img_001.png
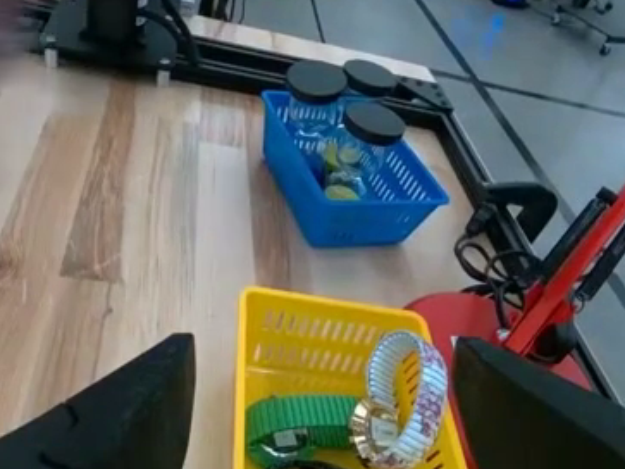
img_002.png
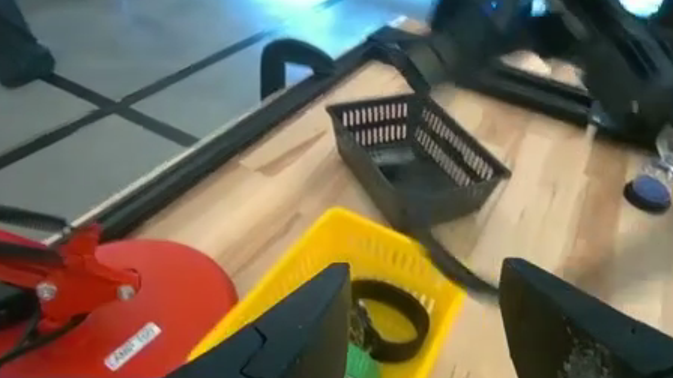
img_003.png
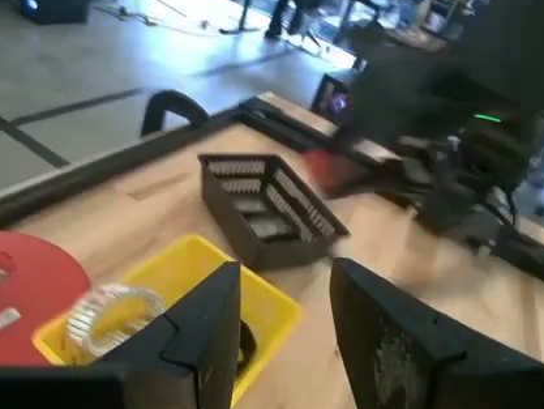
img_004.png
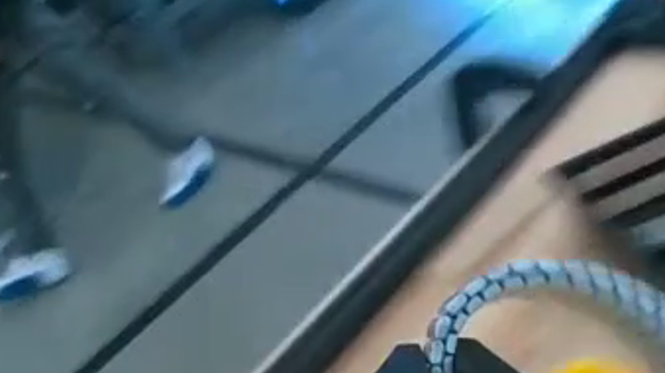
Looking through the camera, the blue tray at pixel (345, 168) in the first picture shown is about 45.2 cm away.
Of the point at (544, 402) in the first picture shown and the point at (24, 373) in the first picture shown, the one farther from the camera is the point at (24, 373) in the first picture shown.
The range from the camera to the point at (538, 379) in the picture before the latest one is 4.2 cm.
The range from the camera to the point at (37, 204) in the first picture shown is 39.0 cm.
